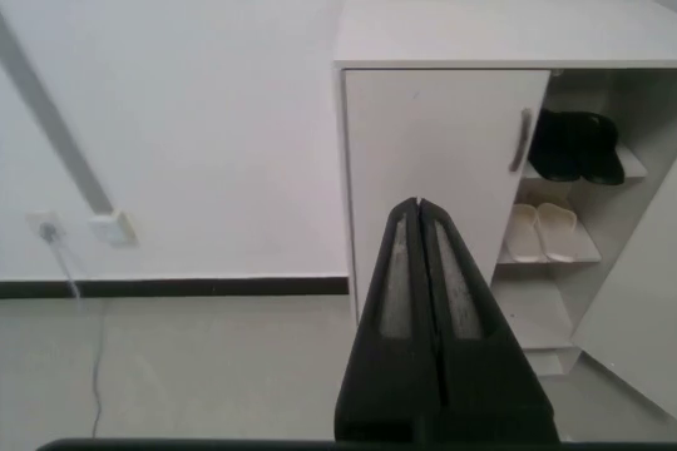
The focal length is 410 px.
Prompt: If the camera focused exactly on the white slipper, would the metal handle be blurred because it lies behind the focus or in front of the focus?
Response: in front of the focus

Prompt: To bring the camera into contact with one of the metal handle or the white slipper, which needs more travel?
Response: the white slipper

